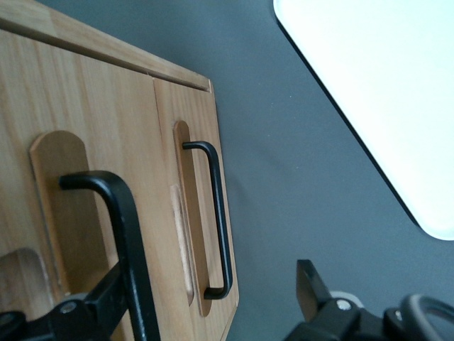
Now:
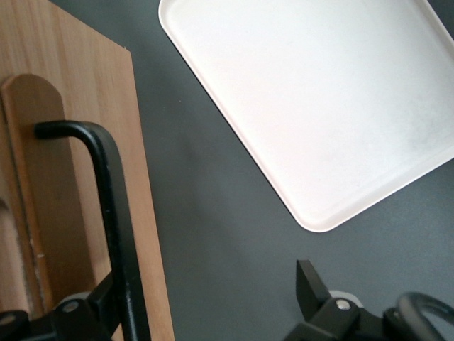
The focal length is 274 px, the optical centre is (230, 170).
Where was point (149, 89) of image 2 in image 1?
[256, 85]
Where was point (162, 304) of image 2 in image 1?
hidden
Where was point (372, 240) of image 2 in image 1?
out of view
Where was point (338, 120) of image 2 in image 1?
out of view
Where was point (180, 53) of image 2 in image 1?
[293, 45]
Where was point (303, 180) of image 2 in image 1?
[432, 182]
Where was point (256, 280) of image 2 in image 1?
[366, 287]
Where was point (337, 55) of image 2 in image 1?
out of view
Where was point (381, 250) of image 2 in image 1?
out of view
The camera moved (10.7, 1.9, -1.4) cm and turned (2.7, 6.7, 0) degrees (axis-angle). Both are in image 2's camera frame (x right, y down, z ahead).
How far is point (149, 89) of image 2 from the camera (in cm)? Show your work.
Match in image 1: (256, 85)
Lens distortion: small
With the camera's turn undone = (256, 85) rotated by (-2.7, -6.7, 0) degrees = (224, 99)
Shift in x = 224 - 149 = 75 px
Pixels from centre = 224 - 230 = -6 px
Depth = (focal length * move right - pixels from centre * move ahead) / shift = (274 * 10.7 - (-6) * (-1.4)) / 75 = (2931.8 - 8.4) / 75 = 2923.4 / 75 = 39.0 cm
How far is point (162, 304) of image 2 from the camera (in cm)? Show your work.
Match in image 1: hidden, so can't triangulate
Estimated depth ~ 22.7 cm
